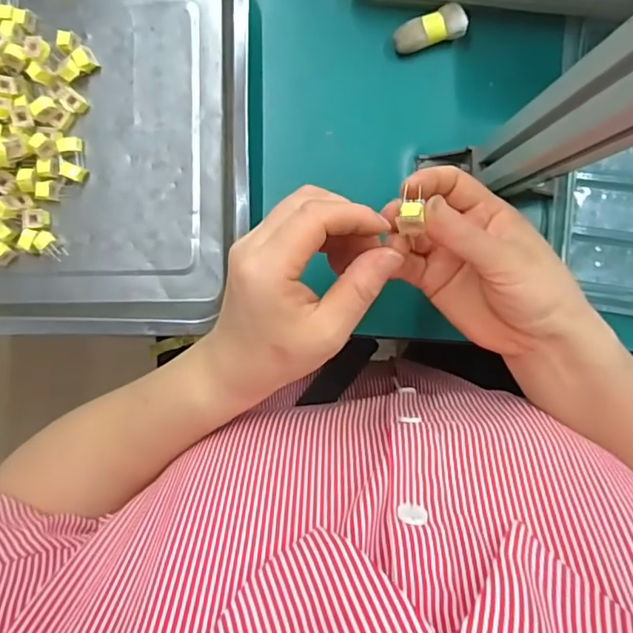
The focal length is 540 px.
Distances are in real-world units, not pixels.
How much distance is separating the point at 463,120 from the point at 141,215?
24.3 cm

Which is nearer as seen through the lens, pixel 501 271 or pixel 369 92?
pixel 501 271

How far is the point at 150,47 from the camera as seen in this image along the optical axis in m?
0.374

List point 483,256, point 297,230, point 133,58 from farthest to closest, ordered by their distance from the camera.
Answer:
point 133,58 → point 483,256 → point 297,230

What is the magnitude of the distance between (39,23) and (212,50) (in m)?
0.144

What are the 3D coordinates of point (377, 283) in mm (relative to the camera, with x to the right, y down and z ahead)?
(28, -18, 260)

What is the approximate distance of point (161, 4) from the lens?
1.207 feet

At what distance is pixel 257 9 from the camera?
37.5cm

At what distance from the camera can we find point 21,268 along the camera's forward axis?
39.4cm

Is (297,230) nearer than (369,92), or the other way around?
(297,230)

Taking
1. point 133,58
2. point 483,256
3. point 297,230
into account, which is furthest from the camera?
point 133,58

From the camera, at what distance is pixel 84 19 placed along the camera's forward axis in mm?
375

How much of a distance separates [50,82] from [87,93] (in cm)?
2.6

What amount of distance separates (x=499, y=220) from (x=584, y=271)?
0.414 feet

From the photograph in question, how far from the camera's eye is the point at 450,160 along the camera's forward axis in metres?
0.372

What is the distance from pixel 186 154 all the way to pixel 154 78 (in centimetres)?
6.3

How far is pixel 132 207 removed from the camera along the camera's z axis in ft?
1.262

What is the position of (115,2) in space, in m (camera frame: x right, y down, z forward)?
(-0.152, -0.238, 0.371)

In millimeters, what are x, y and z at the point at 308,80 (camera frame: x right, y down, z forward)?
(-7, -179, 384)

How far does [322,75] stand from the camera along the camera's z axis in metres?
0.384

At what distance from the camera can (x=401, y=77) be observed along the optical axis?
1.249 ft

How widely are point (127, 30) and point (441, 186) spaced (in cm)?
27.0

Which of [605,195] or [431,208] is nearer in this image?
[431,208]
